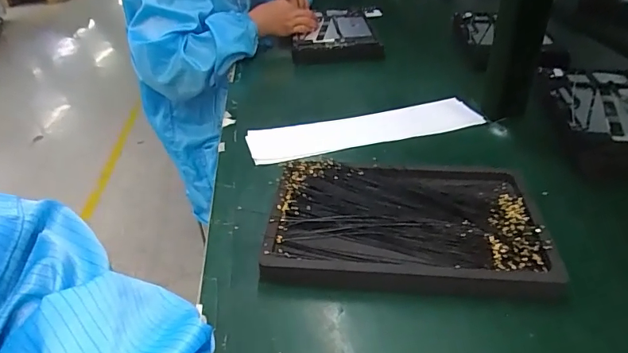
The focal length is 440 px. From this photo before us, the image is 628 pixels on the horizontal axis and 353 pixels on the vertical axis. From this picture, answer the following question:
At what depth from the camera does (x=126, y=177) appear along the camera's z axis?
2209 millimetres

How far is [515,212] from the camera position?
399 millimetres

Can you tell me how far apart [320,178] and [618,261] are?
272mm

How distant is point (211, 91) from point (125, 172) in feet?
4.892

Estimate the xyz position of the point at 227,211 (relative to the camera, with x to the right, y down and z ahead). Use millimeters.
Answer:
(-89, 36, 457)

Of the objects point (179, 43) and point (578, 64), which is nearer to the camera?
point (578, 64)

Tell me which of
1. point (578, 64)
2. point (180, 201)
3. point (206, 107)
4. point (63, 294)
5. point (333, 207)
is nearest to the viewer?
point (63, 294)

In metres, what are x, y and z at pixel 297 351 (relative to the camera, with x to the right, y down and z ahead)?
(-0.012, 0.129, 0.326)

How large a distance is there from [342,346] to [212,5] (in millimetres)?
696

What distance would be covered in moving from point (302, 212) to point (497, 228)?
176 millimetres

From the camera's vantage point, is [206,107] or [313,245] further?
[206,107]

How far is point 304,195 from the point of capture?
0.443m

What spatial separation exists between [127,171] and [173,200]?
28.9 cm

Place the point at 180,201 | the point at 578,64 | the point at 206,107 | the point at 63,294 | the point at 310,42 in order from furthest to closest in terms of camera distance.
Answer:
the point at 180,201 → the point at 206,107 → the point at 310,42 → the point at 578,64 → the point at 63,294

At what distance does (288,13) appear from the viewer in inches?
32.15

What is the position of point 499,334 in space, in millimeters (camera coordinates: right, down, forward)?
(137, 116, 325)

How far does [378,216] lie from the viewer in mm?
414

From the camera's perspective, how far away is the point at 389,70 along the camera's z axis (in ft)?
2.425

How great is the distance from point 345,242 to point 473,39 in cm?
53.3

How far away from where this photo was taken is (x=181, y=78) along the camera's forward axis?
31.73 inches

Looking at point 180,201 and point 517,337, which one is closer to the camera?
point 517,337

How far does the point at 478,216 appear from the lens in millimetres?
400

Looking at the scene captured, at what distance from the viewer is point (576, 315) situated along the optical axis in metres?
0.330
